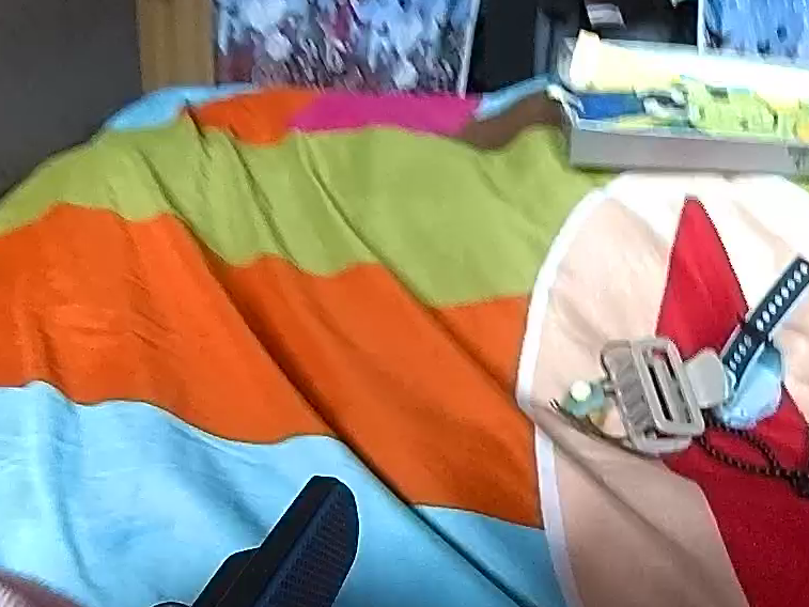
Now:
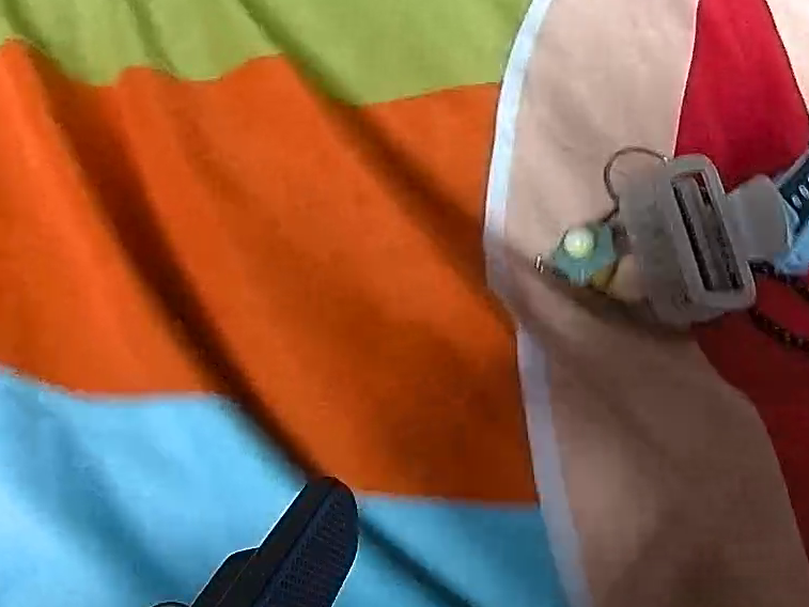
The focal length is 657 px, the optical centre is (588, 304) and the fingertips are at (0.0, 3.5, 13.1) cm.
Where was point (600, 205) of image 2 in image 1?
[597, 374]
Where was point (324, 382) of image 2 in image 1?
[409, 448]
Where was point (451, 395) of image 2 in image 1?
[492, 460]
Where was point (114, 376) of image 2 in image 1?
[254, 430]
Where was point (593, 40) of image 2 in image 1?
[596, 271]
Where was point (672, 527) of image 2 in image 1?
[644, 565]
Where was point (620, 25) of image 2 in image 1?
[615, 261]
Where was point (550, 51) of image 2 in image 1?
[567, 278]
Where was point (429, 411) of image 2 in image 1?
[477, 467]
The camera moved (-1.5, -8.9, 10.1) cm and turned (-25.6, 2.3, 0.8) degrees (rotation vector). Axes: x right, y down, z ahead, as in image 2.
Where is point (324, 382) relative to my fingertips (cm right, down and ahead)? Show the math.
Match in image 1: (409, 448)
Lens distortion: large, but it has little effect on this depth
Corrected for the turn = (409, 448) rotated by (25.6, -2.3, -0.8) degrees = (379, 152)
Shift in y = 152 - 382 = -230 px
Pixels from centre = 152 - 304 = -152 px
Depth = (focal length · move down - pixels from centre · move ahead) / shift = (657 · (-8.9) - (-152) · 10.1) / (-230) = (-5847.3 - (-1535.2)) / (-230) = -4312.1 / (-230) = 18.7 cm
Right of the camera ≈ -8.0 cm
Down from the camera ≈ 2.3 cm
Offset = (right, down, depth) - fingertips = (-8.0, 2.3, 18.7) - (0.0, 3.5, 13.1) = (-8.0, -1.2, 5.6) cm
Would closing now pinch that exact spot? no
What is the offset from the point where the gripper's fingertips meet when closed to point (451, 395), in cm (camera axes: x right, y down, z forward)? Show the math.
Match in image 1: (492, 460)
Lens distortion: small
Corrected for the turn = (492, 460) rotated by (25.6, -2.3, -0.8) degrees = (465, 163)
Shift in y = 163 - 395 = -232 px
Pixels from centre = 163 - 304 = -141 px
Depth = (focal length · move down - pixels from centre · move ahead) / shift = (657 · (-8.9) - (-141) · 10.1) / (-232) = (-5847.3 - (-1424.1)) / (-232) = -4423.2 / (-232) = 19.1 cm
Right of the camera = (x - centre x) · depth / focal length = (451 - 588) · 19.1 / 657 = -4.0 cm
Down from the camera = (y - centre y) · depth / focal length = (395 - 304) · 19.1 / 657 = 2.6 cm
Offset = (right, down, depth) - fingertips = (-4.0, 2.6, 19.1) - (0.0, 3.5, 13.1) = (-4.0, -0.9, 6.0) cm
Would closing now pinch that exact spot? no
